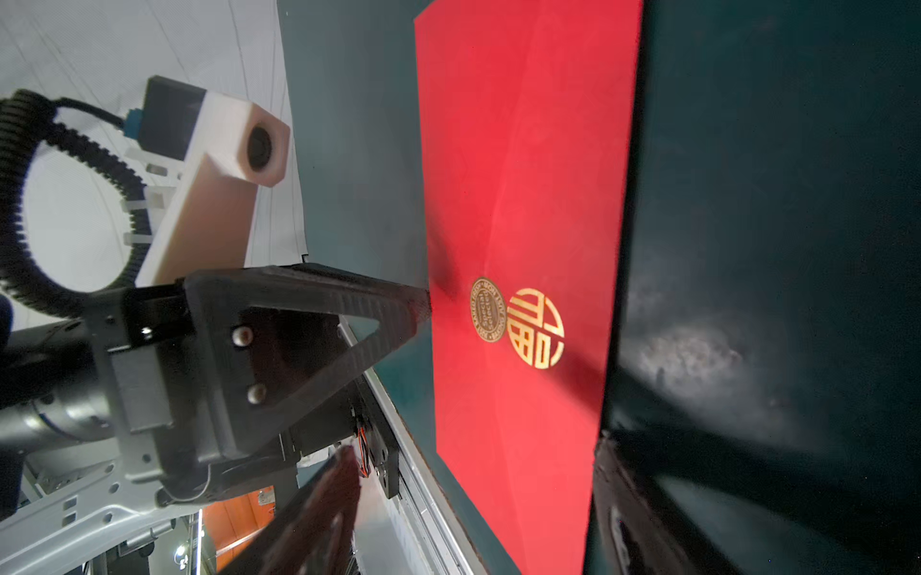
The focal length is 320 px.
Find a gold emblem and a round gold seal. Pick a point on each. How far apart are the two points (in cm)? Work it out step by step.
Gold emblem: at (535, 334), depth ≈ 11.1 cm
Round gold seal: at (487, 304), depth ≈ 13.1 cm
Gap in the image plane ≈ 1.7 cm
Depth gap = 13.1 - 11.1 = 2.0 cm
Total distance = √(gap in the image plane² + depth gap²) = √(1.7² + 2.0²) = 2.6 cm
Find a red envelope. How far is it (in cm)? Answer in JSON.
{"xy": [525, 66], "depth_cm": 9.7}
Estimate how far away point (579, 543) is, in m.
0.112
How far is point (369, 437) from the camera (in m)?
0.303
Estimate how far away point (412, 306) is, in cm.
13.8
